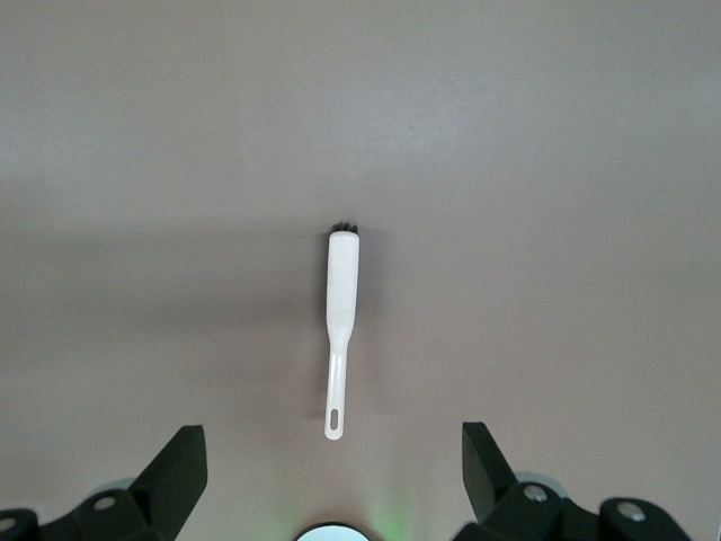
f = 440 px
For this image, is pixel (1, 374) less than 47 inches away from the camera? Answer yes or no.

Yes.

What's the as-the-crow-flies distance from the brush at pixel (338, 292) to pixel (23, 328)? Use inches.

17.9 inches.

the camera and the brush at pixel (338, 292) less than 17 inches apart? Answer yes or no.

No.

Compute the depth of pixel (383, 63) in camera coordinates. Use inches.

21.7 inches.

